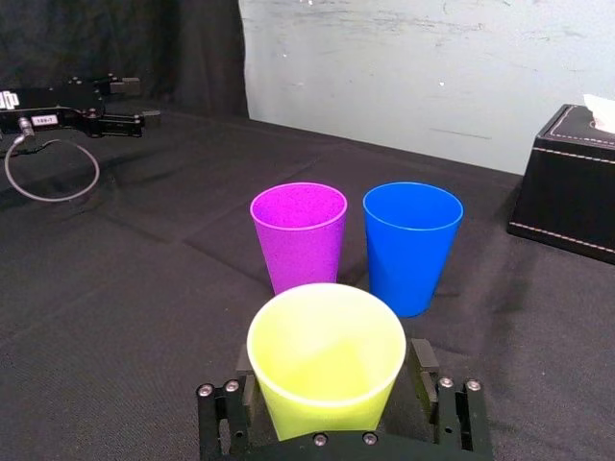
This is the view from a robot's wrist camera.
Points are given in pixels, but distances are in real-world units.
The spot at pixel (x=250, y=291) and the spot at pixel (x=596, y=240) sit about 291 mm from each other.
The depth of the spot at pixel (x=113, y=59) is 794 mm.
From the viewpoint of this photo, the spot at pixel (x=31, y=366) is 245 mm away.
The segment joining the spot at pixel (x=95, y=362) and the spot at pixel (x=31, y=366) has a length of 41 mm.
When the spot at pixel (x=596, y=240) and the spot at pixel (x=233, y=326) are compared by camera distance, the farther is the spot at pixel (x=596, y=240).
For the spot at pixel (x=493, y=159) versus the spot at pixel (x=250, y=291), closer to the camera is the spot at pixel (x=250, y=291).
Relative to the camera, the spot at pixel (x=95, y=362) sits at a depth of 246 mm.
